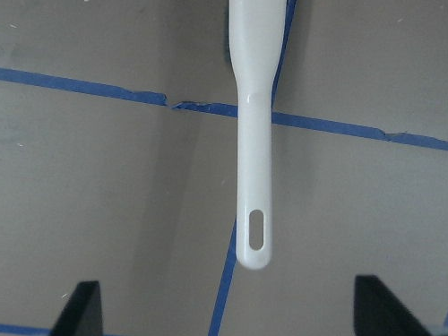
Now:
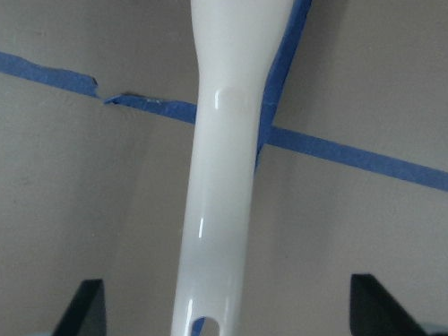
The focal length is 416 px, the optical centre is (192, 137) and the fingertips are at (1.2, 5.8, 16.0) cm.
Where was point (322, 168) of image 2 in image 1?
[303, 134]
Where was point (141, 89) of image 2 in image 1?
[193, 98]
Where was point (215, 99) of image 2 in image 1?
[248, 100]
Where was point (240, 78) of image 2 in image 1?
[260, 88]
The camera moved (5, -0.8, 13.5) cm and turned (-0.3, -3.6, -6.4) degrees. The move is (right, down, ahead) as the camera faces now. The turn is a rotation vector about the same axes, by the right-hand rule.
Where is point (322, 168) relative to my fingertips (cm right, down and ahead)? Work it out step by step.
Same point in image 1: (303, 134)
Lens distortion: small, but the parallax is too slight for a reliable depth
Estimated depth ≈ 21.1 cm
Right of the camera = (x − centre x) × depth / focal length = (322 − 192) × 21.1 / 416 = 6.6 cm
Down from the camera = (y − centre y) × depth / focal length = (168 − 137) × 21.1 / 416 = 1.6 cm
From the fingertips = (right, down, depth) − fingertips = (6.6, 1.6, 21.1) − (1.2, 5.8, 16.0) = (5.4, -4.2, 5.1) cm
Would closing now pinch that exact spot? no
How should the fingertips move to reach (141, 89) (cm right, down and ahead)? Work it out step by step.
Same point in image 1: (193, 98)
Lens distortion: small
Corrected for the turn = (193, 98) rotated by (0.3, 3.6, 6.4) degrees = (224, 98)
Parallax in x = 224 − 141 = 83 px
Pixels from centre = 224 − 192 = 32 px
Depth = (focal length × move right − pixels from centre × move ahead) / parallax = (416 × 5 − 32 × 13.5) / 83 = (2080 − 432) / 83 = 1648 / 83 = 19.9 cm
Right of the camera = (x − centre x) × depth / focal length = (141 − 192) × 19.9 / 416 = -2.4 cm
Down from the camera = (y − centre y) × depth / focal length = (89 − 137) × 19.9 / 416 = -2.3 cm
From the fingertips = (right, down, depth) − fingertips = (-2.4, -2.3, 19.9) − (1.2, 5.8, 16.0) = (-3.6, -8.1, 3.9) cm
Would closing now pinch that exact spot? no
